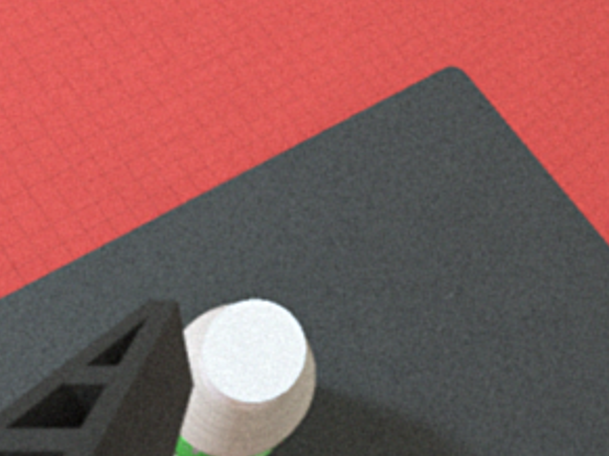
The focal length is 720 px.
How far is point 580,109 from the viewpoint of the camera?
0.436 metres

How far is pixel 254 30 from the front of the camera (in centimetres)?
41.4

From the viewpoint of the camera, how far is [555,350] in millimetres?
366

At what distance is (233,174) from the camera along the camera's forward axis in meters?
0.377

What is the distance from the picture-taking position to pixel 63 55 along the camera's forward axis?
0.386 meters

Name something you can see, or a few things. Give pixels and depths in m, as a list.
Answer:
- bottle (241, 385): 0.218 m
